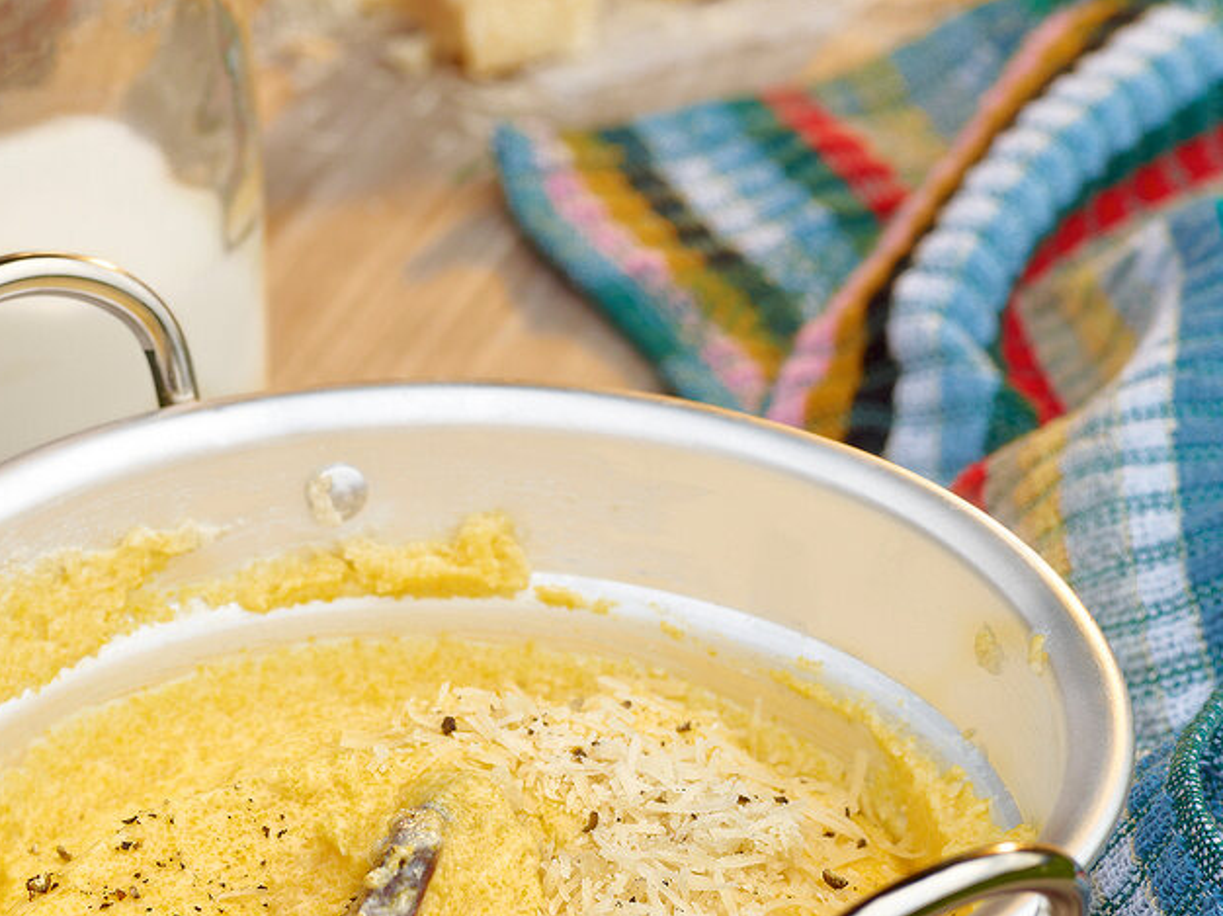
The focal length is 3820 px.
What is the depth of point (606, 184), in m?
0.889
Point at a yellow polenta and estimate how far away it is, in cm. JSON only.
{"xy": [315, 782], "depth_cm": 61.6}
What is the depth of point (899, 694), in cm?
63.8
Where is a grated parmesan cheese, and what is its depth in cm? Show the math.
Location: (667, 836)
Endpoints: (409, 715), (839, 909)
Span in the image = sqrt((839 - 409)^2 + (909 - 715)^2) = 472 px
True span: about 7.4 cm
Distance from the camera = focal length * true span / span in the image = 3820 * 7.4 / 472 = 59.9 cm
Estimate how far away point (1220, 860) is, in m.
0.593
